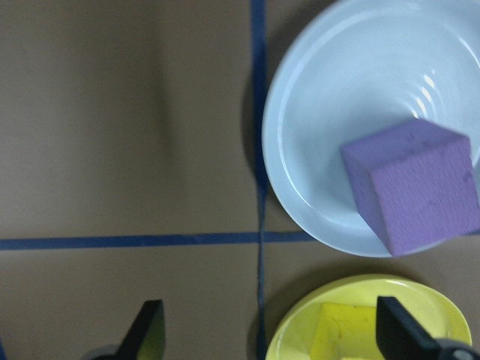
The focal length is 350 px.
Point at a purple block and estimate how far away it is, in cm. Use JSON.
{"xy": [410, 170], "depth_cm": 21.6}
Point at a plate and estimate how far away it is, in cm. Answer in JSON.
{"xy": [373, 65], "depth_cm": 24.7}
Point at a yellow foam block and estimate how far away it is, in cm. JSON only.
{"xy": [343, 337], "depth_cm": 29.1}
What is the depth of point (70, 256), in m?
0.296
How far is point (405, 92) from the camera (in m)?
0.255
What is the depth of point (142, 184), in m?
0.277
